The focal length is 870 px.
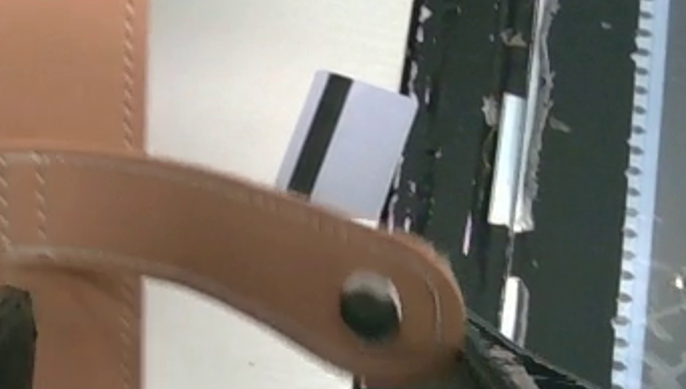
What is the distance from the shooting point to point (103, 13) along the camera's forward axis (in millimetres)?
140

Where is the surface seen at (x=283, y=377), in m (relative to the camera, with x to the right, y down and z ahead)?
(-0.029, 0.086, 0.407)

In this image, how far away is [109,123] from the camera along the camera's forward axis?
0.463 feet

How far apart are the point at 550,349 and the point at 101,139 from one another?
1.062 feet

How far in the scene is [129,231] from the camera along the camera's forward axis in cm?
13.0

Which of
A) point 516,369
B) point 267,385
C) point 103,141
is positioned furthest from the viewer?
point 267,385

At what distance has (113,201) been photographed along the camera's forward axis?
13.1 cm

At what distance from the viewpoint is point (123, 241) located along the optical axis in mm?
130

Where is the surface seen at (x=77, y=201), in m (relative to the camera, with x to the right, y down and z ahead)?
(-0.042, 0.001, 0.133)

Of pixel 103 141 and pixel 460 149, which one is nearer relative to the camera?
pixel 103 141

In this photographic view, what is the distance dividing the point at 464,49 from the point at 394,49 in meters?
0.04

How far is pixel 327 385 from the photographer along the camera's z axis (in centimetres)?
40.9

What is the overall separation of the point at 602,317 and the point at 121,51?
33.9cm

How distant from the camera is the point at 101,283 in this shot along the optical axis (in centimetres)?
14.2

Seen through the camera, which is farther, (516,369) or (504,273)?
(504,273)

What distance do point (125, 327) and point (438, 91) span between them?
33.1 cm

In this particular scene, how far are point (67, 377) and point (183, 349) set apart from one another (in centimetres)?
26.8

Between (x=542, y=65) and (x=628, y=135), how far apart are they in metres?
0.06

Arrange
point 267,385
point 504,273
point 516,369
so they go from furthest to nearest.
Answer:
point 504,273 → point 267,385 → point 516,369

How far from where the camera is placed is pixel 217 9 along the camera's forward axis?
0.46 m

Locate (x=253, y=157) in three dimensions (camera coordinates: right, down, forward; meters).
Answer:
(-0.046, -0.019, 0.435)

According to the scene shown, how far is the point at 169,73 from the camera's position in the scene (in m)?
0.44

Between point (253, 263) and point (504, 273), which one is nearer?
point (253, 263)
